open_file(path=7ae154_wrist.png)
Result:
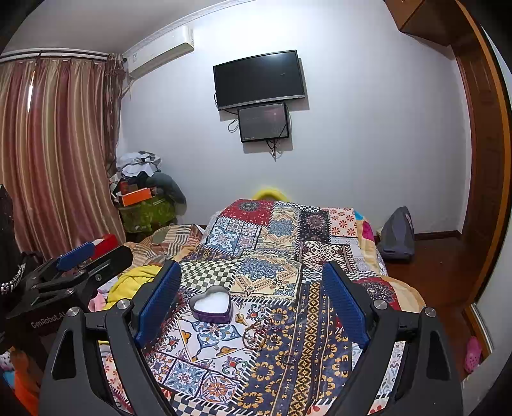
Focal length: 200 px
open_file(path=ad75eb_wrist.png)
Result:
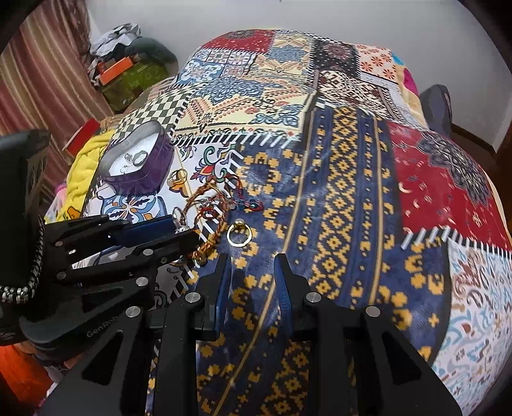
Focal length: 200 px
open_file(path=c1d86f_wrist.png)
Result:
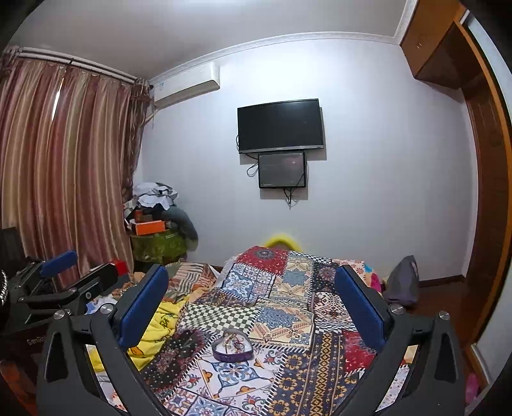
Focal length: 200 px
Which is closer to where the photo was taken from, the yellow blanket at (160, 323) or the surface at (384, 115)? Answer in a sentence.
From the camera's viewpoint, the closer of the yellow blanket at (160, 323) and the surface at (384, 115) is the yellow blanket at (160, 323).
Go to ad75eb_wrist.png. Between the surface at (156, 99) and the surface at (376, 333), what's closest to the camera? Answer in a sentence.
The surface at (156, 99) and the surface at (376, 333) differ in depth, and the closer of them is the surface at (376, 333).
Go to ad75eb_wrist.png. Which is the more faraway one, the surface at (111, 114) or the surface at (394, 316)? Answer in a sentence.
Of the surface at (111, 114) and the surface at (394, 316), the one with the larger depth is the surface at (111, 114).
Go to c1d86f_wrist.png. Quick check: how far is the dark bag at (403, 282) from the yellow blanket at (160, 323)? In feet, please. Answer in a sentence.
A string stretched from the dark bag at (403, 282) to the yellow blanket at (160, 323) would measure 5.4 feet.
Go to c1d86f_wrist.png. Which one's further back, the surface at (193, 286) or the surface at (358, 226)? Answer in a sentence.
When the surface at (193, 286) and the surface at (358, 226) are compared by camera distance, the farther is the surface at (358, 226).
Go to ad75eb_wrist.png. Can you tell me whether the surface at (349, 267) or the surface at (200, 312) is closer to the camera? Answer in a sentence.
Between the surface at (349, 267) and the surface at (200, 312), the one more in the foreground is the surface at (200, 312).
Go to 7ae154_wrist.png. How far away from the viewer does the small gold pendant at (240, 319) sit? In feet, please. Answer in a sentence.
The small gold pendant at (240, 319) lies at roughly 1.3 feet from the camera.
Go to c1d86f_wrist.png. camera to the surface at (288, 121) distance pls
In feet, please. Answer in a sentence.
The camera is separated from the surface at (288, 121) by 4.9 feet.
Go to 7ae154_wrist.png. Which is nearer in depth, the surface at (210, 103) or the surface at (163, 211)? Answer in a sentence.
Comparing how far the surface at (210, 103) and the surface at (163, 211) are from the camera, the nearer is the surface at (210, 103).
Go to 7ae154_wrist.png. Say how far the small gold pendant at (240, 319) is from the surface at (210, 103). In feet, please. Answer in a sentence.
The segment joining the small gold pendant at (240, 319) and the surface at (210, 103) has a length of 5.6 feet.
